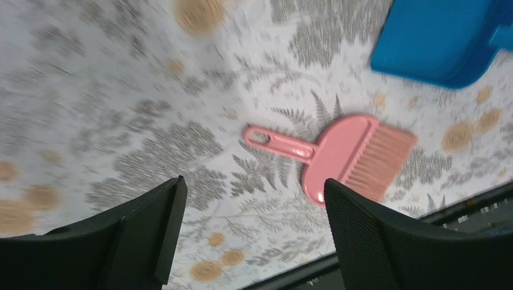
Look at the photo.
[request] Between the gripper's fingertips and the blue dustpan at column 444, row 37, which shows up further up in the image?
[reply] the blue dustpan at column 444, row 37
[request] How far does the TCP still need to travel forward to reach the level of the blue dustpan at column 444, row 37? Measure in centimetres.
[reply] 16.9 centimetres
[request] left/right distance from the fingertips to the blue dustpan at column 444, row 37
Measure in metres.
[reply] right: 0.189 metres
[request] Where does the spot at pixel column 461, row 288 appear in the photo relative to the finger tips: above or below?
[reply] below
